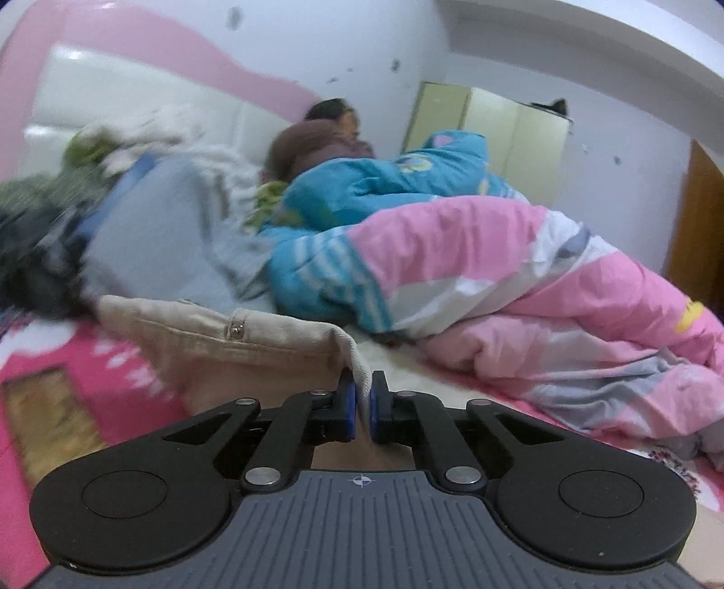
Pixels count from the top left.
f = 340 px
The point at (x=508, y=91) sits 210.4 cm from the camera.
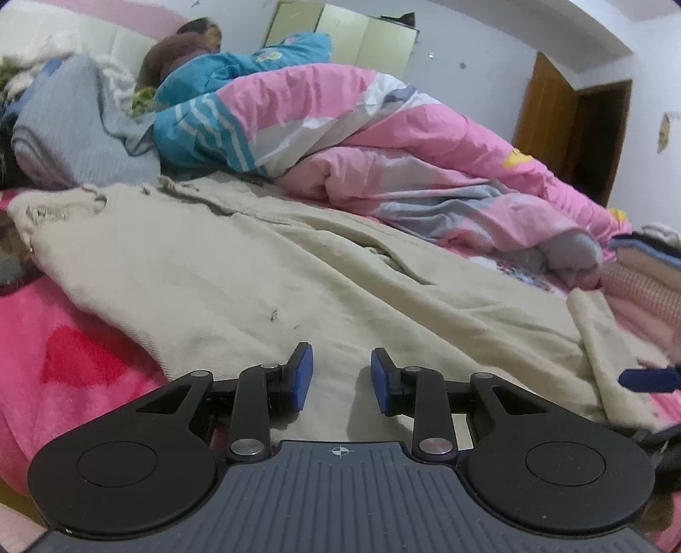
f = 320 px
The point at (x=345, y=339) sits 17.3 cm from the camera.
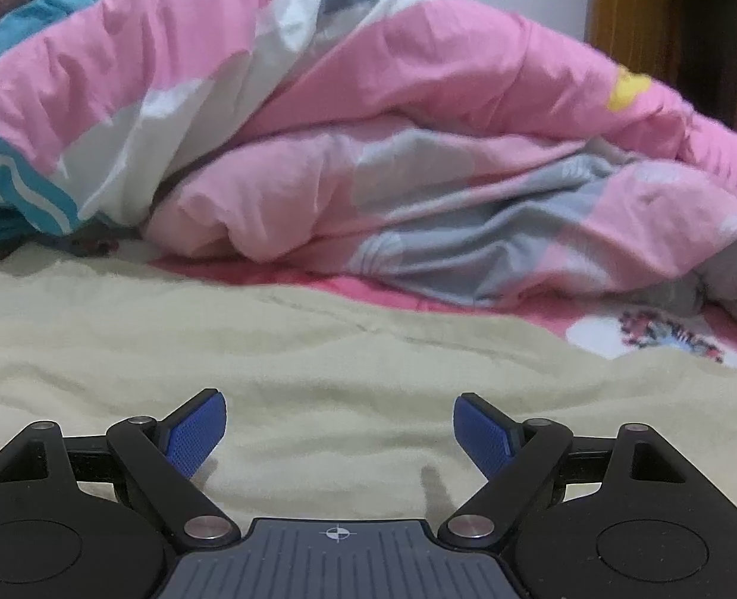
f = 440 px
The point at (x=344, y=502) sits 14.2 cm from the camera.
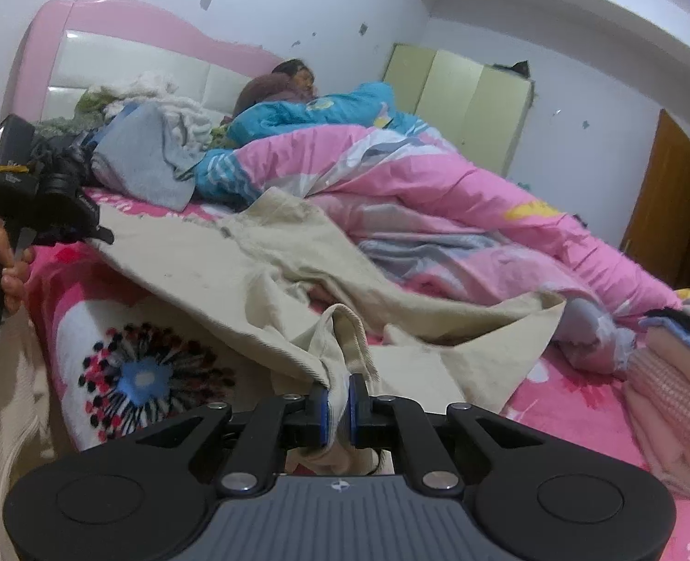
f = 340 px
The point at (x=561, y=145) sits 200.5 cm from the camera.
